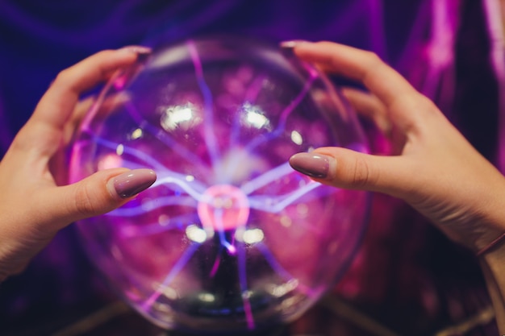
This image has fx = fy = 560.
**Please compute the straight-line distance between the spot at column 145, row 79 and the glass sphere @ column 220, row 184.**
0.082 m

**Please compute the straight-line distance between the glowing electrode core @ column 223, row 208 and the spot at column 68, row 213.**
0.085 m

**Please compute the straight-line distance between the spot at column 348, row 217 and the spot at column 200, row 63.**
0.134 m

